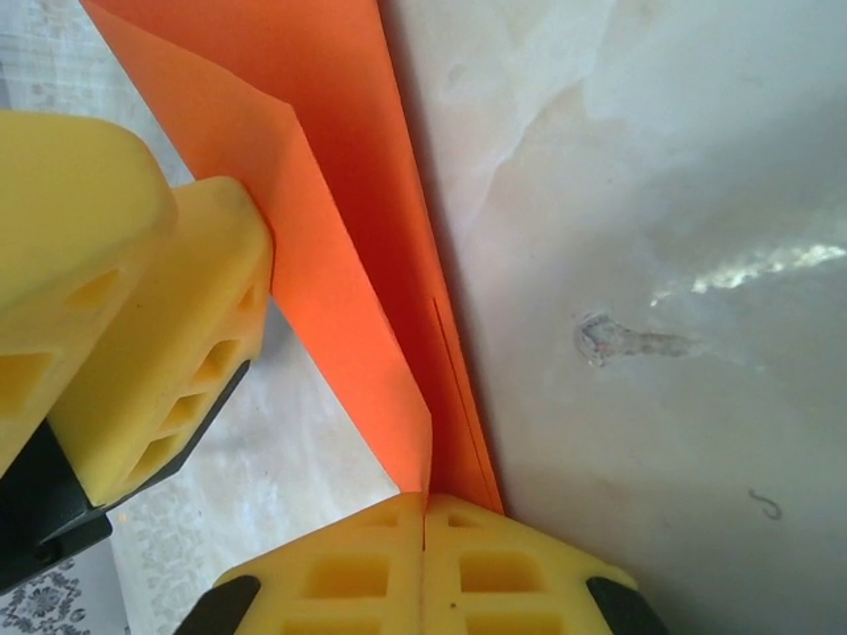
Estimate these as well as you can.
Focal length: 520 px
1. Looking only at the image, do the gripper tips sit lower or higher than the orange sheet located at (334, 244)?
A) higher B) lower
B
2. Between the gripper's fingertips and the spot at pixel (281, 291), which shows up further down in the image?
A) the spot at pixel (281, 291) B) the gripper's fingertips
B
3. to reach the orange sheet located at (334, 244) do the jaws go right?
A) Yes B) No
B
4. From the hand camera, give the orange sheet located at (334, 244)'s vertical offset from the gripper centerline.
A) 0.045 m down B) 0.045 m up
B
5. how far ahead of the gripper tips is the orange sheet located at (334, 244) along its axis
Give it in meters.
0.019 m
